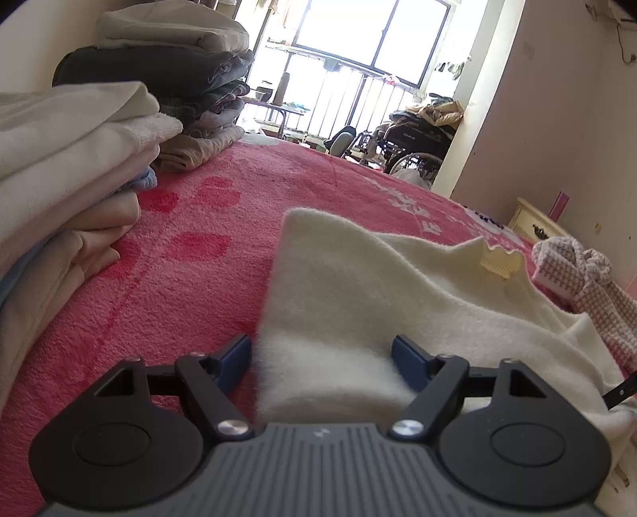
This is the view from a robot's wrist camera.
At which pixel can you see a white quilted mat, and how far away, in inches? I don't see any white quilted mat in this image.
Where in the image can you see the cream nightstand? 534,222
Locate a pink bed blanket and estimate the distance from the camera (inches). 179,259, 7.1 in
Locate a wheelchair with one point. 418,143
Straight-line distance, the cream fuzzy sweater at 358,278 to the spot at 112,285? about 5.7 in
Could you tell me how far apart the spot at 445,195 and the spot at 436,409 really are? about 68.5 in
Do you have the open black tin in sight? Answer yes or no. no
